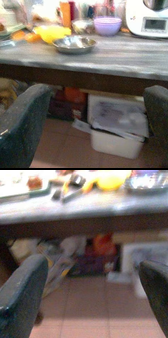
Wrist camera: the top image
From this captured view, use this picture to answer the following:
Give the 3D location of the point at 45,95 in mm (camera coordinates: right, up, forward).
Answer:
(-24, -7, 89)

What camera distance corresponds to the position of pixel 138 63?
39.8 centimetres

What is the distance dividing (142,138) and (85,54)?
0.551 m

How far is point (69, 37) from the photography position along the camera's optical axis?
1.778 ft

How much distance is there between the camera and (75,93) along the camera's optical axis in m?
1.024

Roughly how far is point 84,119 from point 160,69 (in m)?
0.821

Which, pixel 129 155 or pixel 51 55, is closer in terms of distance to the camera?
pixel 51 55

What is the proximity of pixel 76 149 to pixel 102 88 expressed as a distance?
0.657m

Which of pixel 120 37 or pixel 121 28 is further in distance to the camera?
pixel 121 28

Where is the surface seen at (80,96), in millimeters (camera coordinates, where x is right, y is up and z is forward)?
(-24, -91, 1029)

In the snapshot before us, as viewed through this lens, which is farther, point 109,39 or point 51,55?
point 109,39

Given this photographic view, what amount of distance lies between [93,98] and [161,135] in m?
0.888

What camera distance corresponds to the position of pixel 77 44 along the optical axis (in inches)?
21.11

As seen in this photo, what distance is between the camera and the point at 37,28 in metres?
0.559

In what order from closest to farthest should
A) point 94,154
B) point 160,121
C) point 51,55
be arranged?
point 160,121
point 51,55
point 94,154

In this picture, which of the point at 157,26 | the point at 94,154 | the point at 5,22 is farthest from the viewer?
the point at 94,154

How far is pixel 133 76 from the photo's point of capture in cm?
35.7

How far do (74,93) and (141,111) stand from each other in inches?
18.08

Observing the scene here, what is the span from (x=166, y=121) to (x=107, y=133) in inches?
30.26

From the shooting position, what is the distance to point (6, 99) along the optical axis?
1.100 m

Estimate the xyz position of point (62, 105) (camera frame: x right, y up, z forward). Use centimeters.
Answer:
(-16.6, -15.9, 108.4)

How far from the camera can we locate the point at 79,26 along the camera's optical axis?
717 millimetres

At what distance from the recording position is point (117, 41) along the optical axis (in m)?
0.622
